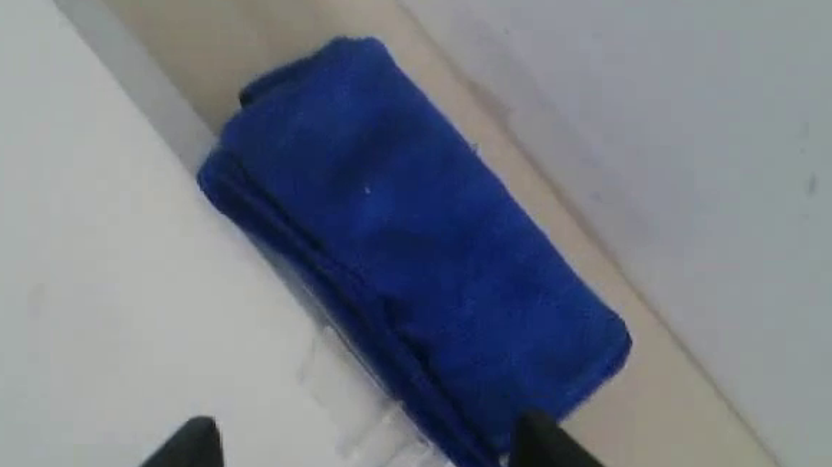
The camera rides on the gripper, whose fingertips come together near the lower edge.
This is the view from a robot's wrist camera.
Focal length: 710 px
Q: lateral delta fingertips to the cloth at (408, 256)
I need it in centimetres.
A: Right 1.3 centimetres
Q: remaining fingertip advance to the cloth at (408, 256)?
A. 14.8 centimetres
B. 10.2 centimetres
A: B. 10.2 centimetres
